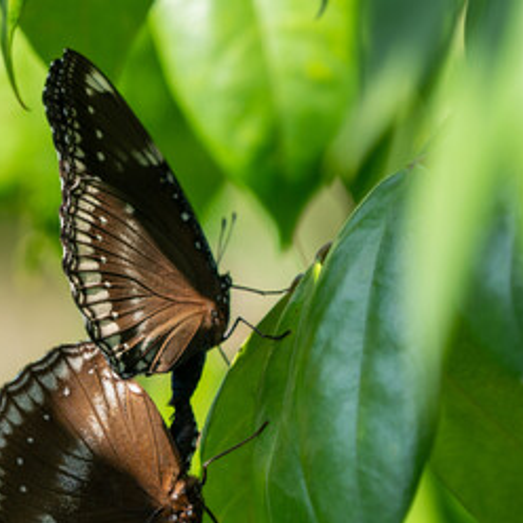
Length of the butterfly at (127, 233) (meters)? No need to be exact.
0.05
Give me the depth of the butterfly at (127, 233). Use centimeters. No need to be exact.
31
